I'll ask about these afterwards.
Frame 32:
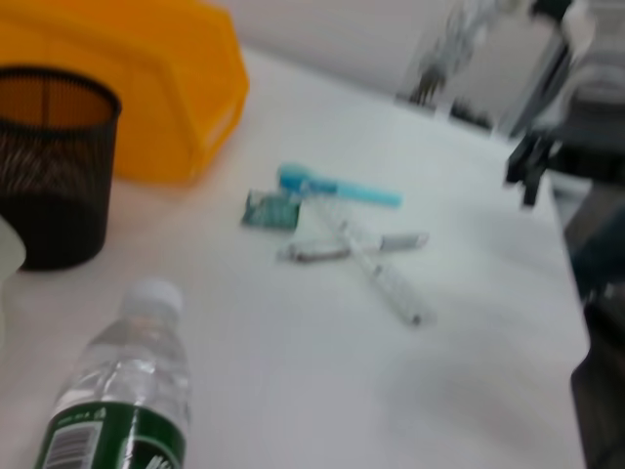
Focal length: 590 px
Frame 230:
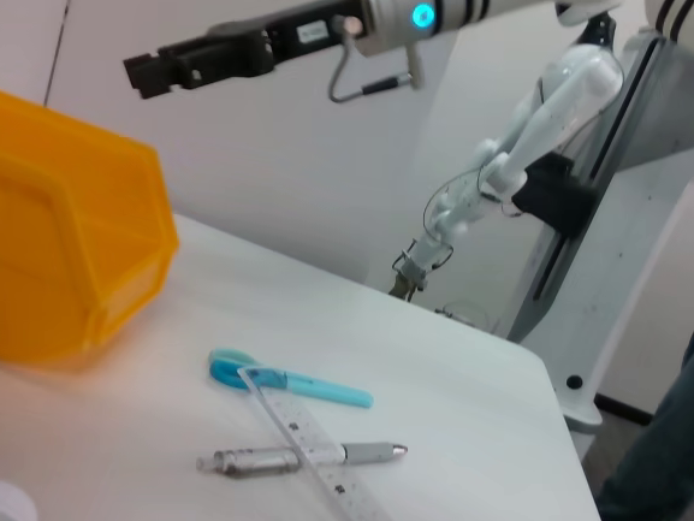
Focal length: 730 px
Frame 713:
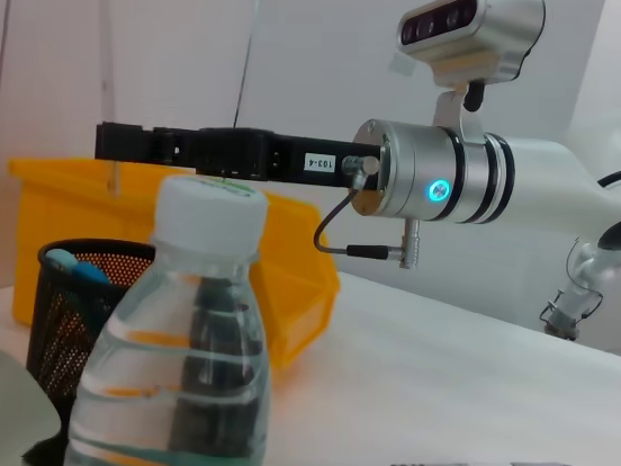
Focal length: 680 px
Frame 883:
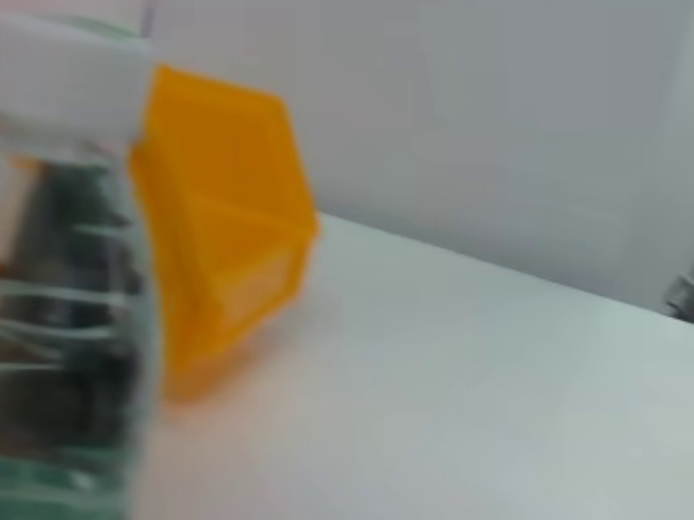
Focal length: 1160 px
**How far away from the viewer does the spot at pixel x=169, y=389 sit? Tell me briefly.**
Somewhere near 0.506 m.

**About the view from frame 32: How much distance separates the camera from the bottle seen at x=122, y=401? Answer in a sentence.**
I'd estimate 0.246 m.

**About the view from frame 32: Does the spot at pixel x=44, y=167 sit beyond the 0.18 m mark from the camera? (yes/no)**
yes

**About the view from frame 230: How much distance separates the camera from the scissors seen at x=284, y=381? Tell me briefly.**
0.501 m, roughly.

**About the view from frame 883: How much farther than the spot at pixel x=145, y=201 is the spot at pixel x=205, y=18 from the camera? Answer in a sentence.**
The gap is 0.436 m.

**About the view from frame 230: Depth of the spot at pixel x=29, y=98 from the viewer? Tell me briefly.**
Roughly 0.773 m from the viewpoint.

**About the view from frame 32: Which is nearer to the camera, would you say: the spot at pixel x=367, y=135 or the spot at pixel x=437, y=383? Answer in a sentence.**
The spot at pixel x=437, y=383 is closest.

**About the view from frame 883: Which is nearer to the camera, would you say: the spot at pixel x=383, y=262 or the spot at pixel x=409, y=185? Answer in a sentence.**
Pretty sure it's the spot at pixel x=383, y=262.

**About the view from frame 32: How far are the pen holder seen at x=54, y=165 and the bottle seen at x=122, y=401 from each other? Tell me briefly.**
Straight line: 0.148 m.

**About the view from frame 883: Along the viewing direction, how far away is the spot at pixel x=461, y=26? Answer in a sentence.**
The camera is 0.845 m from the spot at pixel x=461, y=26.

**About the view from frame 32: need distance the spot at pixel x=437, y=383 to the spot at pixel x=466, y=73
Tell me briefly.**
Straight line: 2.076 m.

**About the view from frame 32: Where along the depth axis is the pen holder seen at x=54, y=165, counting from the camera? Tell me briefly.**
Roughly 0.328 m from the viewpoint.

